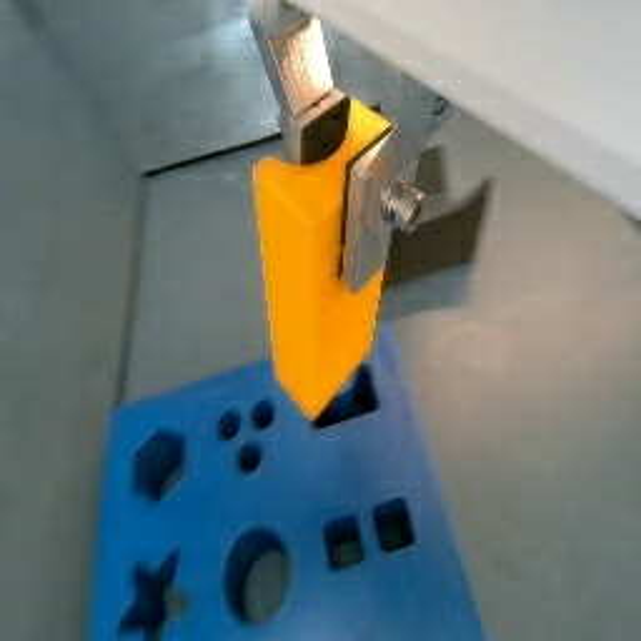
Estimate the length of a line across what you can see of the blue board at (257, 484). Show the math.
True span ≈ 23.1 cm
Endpoints: (106, 484), (436, 484)
Apparent span = 436 − 106 = 330 px
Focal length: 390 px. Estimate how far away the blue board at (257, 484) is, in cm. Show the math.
Distance = focal length × true span / apparent span = 390 × 23.1 / 330 = 27.3 cm
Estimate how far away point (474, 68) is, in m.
0.067
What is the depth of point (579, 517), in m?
0.279
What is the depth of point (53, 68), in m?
0.440
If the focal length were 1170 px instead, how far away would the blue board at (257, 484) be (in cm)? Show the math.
Distance = focal length × true span / apparent span = 1170 × 23.1 / 330 = 81.9 cm
